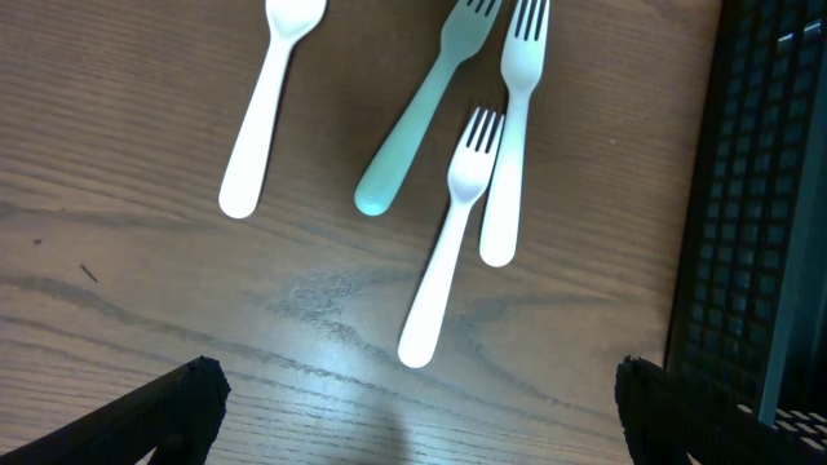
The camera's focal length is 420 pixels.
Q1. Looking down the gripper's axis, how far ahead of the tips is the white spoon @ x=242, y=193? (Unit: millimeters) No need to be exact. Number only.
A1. 163

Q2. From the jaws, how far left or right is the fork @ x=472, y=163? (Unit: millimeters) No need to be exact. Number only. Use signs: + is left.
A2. -34

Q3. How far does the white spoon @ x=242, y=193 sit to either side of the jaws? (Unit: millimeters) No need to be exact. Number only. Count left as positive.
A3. 103

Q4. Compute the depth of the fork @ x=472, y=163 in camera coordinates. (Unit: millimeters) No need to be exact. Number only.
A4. 253

